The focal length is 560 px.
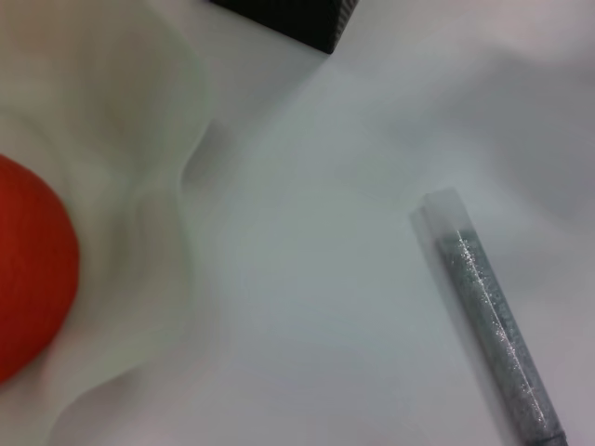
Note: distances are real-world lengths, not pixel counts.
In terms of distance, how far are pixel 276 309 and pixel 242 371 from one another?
0.03m

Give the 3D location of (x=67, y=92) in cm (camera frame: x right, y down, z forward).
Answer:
(-9.3, -5.6, 23.8)

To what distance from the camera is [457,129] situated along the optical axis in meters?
0.25

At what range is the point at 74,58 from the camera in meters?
0.23

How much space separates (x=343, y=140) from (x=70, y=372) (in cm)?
14.0

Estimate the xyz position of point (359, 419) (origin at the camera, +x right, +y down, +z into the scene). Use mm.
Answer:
(26, 74, 217)

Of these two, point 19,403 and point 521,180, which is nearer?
point 19,403

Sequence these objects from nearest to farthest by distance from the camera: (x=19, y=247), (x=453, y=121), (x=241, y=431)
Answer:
(x=19, y=247) < (x=241, y=431) < (x=453, y=121)

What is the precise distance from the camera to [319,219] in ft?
0.77

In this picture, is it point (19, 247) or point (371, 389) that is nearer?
point (19, 247)

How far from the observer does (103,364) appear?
18.0 cm

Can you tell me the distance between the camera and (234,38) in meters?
0.26

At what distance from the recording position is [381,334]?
0.23m

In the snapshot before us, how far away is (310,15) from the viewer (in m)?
0.23

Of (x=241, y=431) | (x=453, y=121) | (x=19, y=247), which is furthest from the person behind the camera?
(x=453, y=121)

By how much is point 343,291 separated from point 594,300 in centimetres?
10.1

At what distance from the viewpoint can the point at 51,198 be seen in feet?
0.72

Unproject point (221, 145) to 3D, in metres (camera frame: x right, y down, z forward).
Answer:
(-0.030, -0.035, 0.243)

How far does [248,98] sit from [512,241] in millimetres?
127

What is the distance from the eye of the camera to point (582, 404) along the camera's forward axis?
0.22 meters

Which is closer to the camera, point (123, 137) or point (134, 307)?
point (134, 307)

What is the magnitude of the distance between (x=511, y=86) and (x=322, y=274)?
119 millimetres

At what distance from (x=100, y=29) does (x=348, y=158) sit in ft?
0.36
